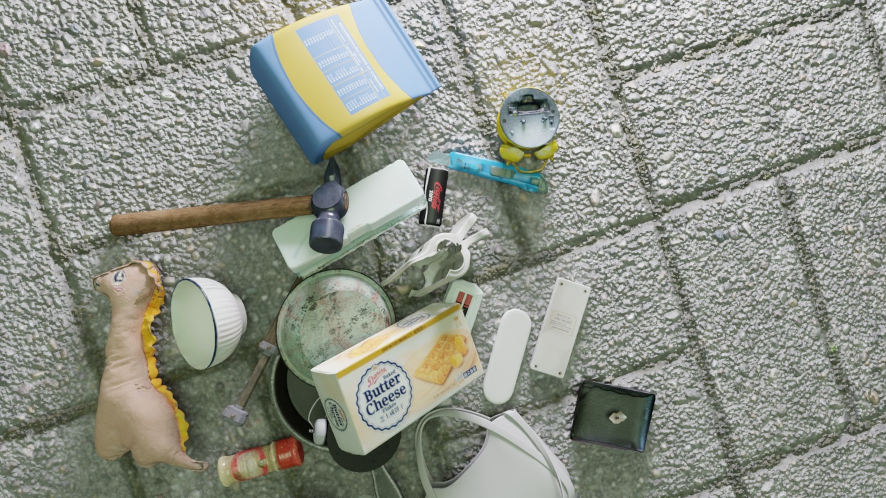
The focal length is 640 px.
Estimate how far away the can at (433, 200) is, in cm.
87.4
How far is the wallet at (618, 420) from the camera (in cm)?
90.1
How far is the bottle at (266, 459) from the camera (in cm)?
84.9
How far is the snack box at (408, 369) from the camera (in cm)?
78.0
